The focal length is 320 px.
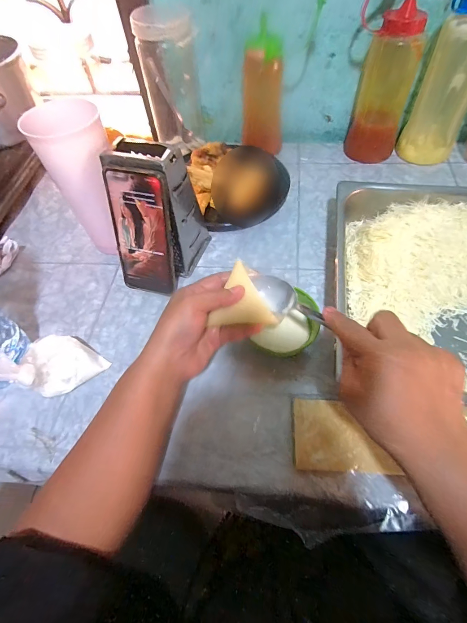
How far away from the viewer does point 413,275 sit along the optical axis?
403mm

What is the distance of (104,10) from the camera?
56.0 centimetres

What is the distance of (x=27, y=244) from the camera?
1.710 feet

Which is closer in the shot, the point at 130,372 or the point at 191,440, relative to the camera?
the point at 130,372

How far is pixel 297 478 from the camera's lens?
0.320m

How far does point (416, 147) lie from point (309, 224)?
0.804 ft

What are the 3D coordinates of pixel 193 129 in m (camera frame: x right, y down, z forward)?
(-0.080, -0.363, 0.636)

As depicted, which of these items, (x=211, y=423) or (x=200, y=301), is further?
(x=211, y=423)

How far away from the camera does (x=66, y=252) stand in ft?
1.663

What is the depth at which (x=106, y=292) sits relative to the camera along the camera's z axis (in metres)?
0.466

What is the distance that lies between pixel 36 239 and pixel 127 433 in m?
0.400

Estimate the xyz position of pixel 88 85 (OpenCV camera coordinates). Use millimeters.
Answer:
(-275, -429, 607)

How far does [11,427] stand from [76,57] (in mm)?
617

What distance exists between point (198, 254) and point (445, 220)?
1.126ft

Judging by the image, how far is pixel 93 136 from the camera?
0.375m

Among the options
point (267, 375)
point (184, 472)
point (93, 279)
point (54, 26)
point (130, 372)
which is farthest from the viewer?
point (54, 26)

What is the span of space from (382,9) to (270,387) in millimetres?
568

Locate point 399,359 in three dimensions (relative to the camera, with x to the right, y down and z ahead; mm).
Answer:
(118, 34, 225)

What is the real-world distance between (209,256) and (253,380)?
0.694 feet

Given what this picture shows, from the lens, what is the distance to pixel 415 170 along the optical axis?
0.569 metres

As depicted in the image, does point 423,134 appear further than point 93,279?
Yes

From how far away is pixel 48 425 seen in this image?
370mm

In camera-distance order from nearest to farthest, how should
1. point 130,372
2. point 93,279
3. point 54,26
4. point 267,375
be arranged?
point 130,372 → point 267,375 → point 93,279 → point 54,26
